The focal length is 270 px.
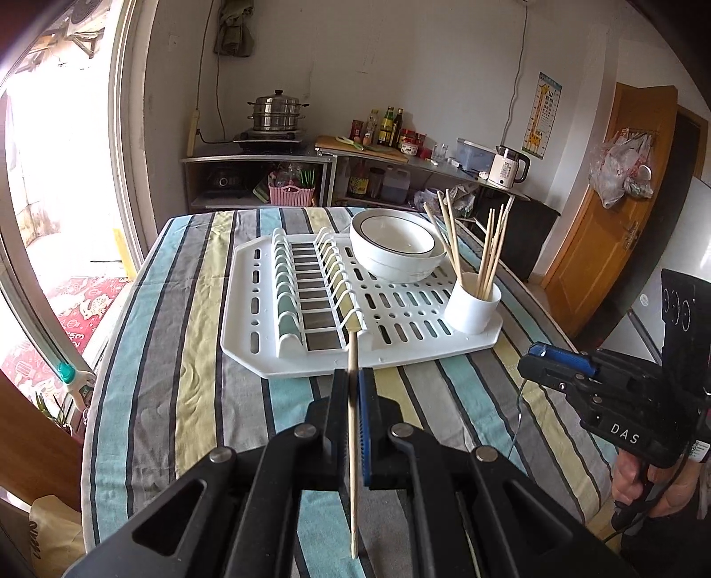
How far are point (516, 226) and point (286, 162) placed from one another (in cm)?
159.0

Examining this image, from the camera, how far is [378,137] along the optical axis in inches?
55.05

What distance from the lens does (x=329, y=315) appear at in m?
0.355

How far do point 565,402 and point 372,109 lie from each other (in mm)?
1657

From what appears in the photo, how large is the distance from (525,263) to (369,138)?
4.997ft

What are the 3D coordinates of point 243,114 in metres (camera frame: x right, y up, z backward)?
(-0.637, 1.130, -1.237)

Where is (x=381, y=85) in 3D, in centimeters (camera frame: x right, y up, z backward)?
(17.3, 128.5, -120.4)

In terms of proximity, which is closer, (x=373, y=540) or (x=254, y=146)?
(x=373, y=540)

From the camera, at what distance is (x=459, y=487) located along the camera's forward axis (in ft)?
0.205

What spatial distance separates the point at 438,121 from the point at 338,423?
5.958ft

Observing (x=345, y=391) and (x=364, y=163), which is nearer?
(x=345, y=391)

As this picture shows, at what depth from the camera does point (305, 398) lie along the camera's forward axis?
26.7 cm

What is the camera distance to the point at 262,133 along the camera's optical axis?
104.5 cm

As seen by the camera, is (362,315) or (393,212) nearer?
(362,315)

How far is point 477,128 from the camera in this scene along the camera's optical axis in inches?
53.72

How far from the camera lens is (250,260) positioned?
41.5 centimetres

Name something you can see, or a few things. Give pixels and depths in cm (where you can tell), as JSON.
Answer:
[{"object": "single chopstick", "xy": [352, 427]}, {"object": "white drying rack", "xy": [382, 351], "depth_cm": 31.7}, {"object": "striped tablecloth", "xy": [187, 356], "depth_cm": 27.4}]

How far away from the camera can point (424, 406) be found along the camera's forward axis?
280 millimetres
